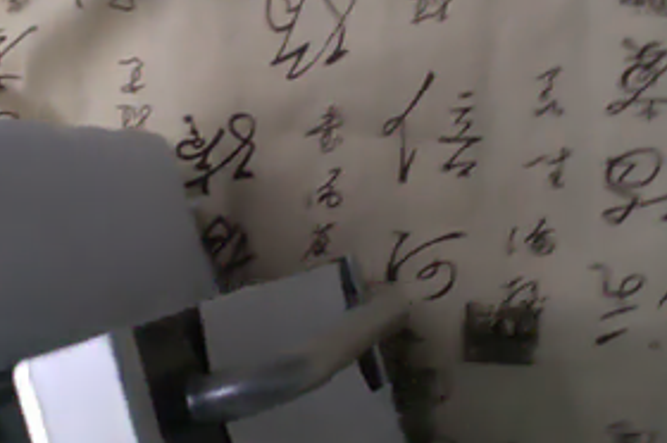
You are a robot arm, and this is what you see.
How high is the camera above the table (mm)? 484 mm
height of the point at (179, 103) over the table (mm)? 0 mm
